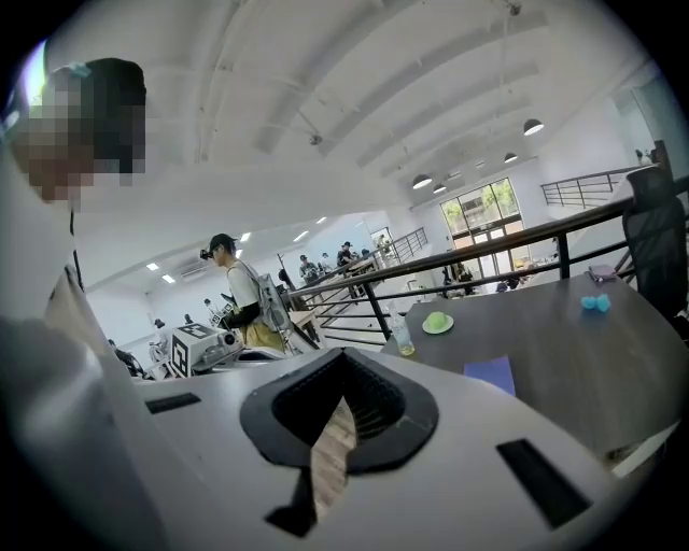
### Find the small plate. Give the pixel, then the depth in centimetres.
<440, 330>, 62 centimeters

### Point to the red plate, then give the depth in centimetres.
I can't find the red plate in this picture.

